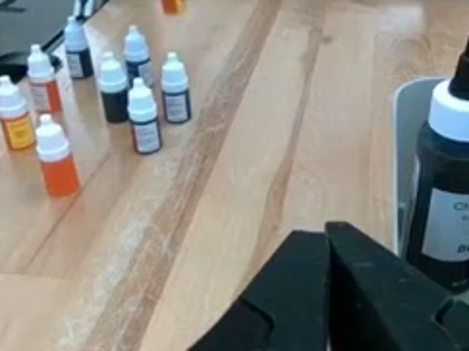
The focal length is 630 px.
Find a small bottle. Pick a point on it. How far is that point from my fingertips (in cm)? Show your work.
Where the fingertips would meet: pixel (324, 244), depth ≈ 10.9 cm
Small bottle: pixel (60, 176), depth ≈ 35.9 cm
Forward = object depth - fingertip depth = 35.9 - 10.9 = 25.0 cm
Right of the fingertips ≈ -12.7 cm
Down from the fingertips ≈ 0.4 cm
Total distance = √(forward² + right² + down²) = √(25.0² + (-12.7)² + 0.4²) = 28.0 cm
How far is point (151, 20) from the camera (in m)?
0.607
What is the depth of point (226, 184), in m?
0.369
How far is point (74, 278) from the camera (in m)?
0.305
